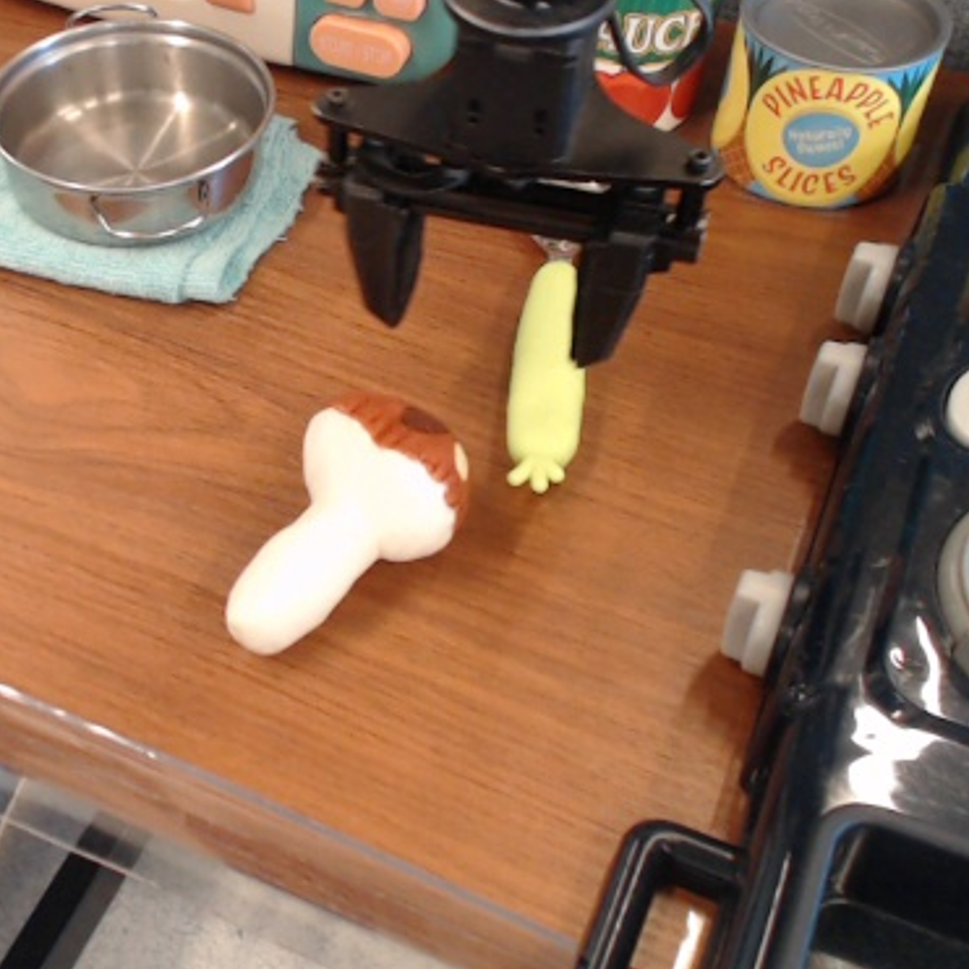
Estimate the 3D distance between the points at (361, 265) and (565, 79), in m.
0.083
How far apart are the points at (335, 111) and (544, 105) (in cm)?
5.7
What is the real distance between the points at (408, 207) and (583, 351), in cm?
6.2
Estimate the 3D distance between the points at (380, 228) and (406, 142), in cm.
2.7
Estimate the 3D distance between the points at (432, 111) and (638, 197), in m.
0.056
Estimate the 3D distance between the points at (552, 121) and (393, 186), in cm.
5.0
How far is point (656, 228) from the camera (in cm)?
39.1
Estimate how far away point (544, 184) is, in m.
0.409
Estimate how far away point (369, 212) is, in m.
0.411
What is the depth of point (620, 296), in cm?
40.5
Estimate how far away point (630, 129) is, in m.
0.394
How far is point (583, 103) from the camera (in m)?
0.401
